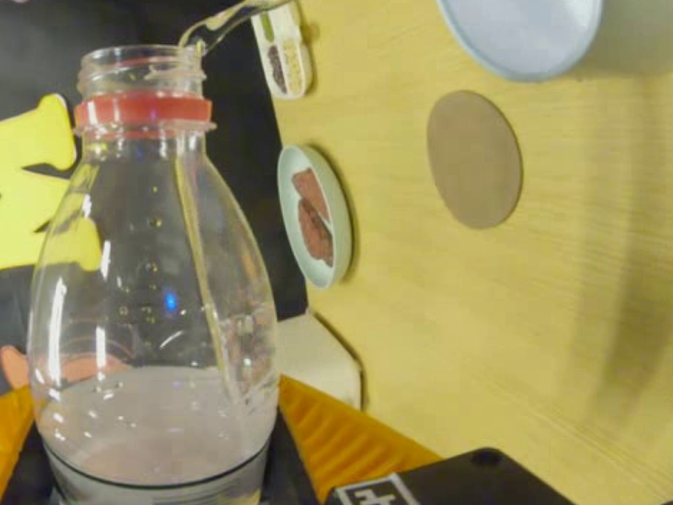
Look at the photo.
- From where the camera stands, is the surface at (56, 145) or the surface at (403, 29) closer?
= surface at (403, 29)
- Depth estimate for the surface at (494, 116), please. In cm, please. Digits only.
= 28.3
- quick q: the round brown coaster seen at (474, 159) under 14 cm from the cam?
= No
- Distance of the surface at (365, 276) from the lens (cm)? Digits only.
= 54.9
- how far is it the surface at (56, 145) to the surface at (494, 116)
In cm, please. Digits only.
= 73.2
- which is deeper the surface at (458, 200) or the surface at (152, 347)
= surface at (458, 200)
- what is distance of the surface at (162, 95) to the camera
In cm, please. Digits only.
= 8.5
